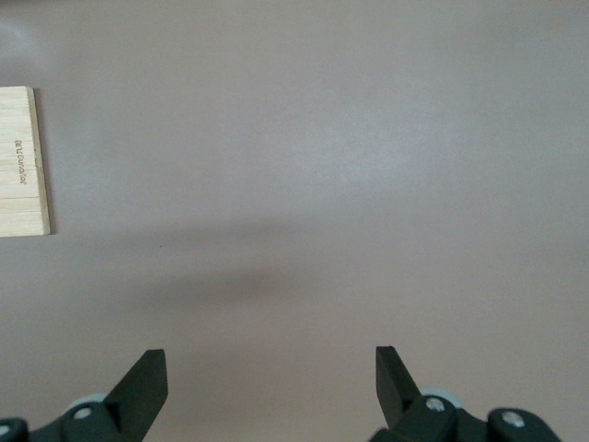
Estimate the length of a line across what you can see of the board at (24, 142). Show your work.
Physical size ≈ 23.7 cm
Edge pixels: (24, 87), (24, 235)
Apparent size = 235 − 87 = 148 px
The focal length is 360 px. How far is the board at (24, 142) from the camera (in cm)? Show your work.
Distance from the camera = focal length × physical size ÷ apparent size = 360 × 23.7 ÷ 148 = 57.6 cm
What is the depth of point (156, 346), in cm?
61.4
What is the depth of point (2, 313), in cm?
61.4
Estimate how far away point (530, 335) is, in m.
0.596
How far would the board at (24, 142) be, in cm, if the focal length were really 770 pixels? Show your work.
Distance from the camera = focal length × physical size ÷ apparent size = 770 × 23.7 ÷ 148 = 123.3 cm
